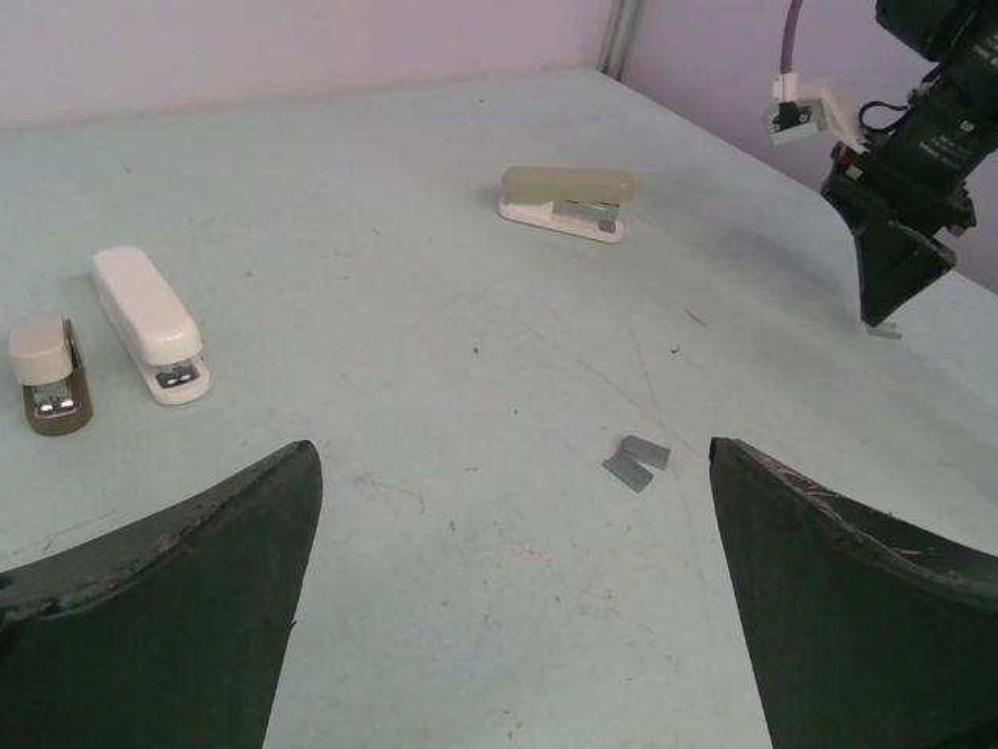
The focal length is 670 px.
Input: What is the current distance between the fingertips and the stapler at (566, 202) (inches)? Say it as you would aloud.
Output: seventeen inches
